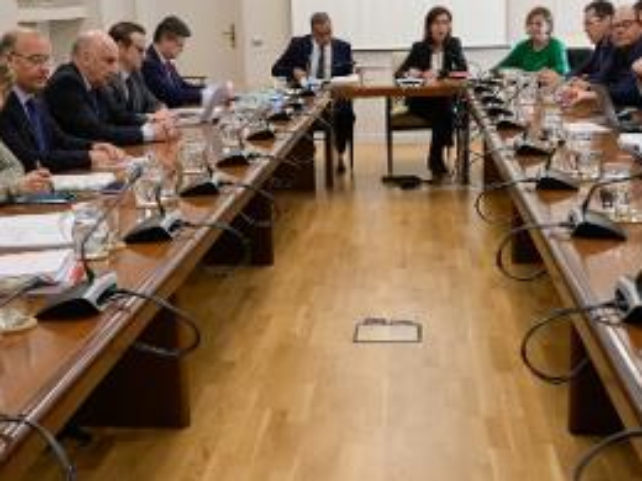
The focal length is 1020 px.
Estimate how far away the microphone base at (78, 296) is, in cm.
188.7
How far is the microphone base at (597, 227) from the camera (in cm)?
238.3
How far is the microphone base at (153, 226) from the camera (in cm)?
250.8
